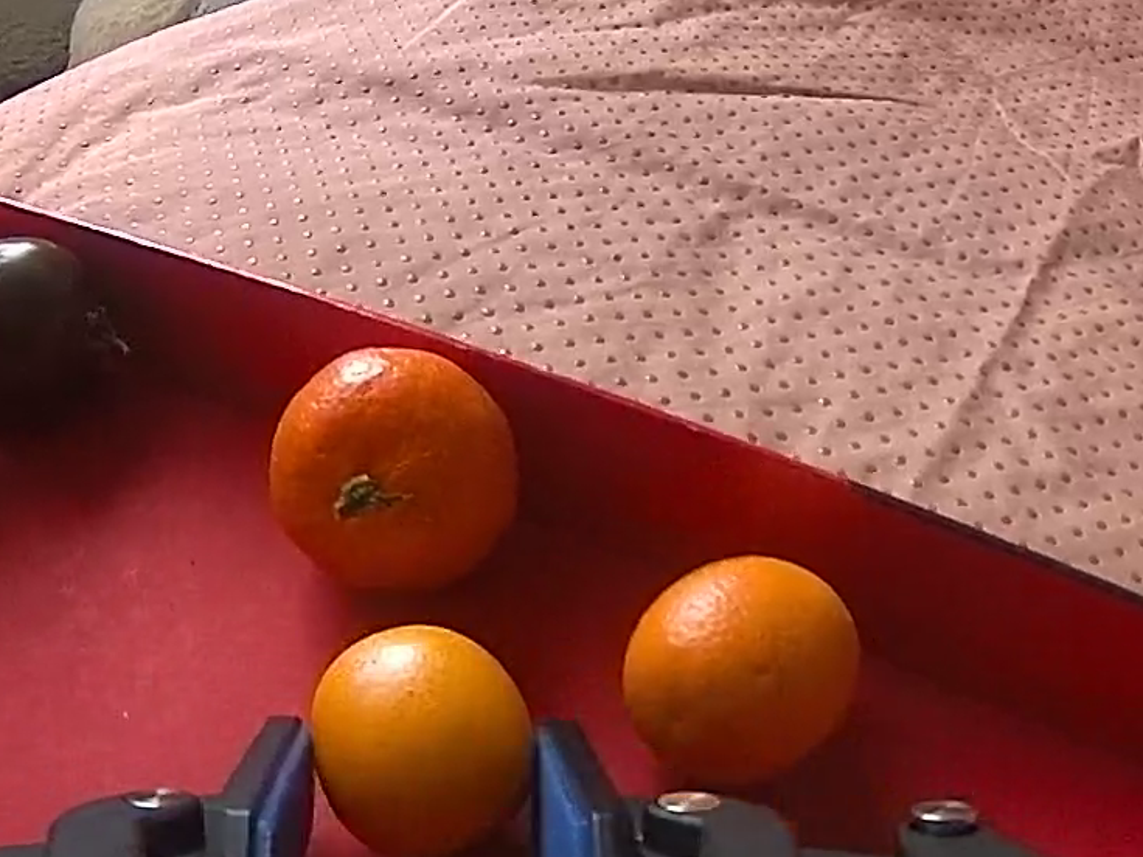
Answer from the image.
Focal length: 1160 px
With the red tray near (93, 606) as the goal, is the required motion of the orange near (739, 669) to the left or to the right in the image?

left

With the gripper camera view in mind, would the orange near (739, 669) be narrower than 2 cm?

No.

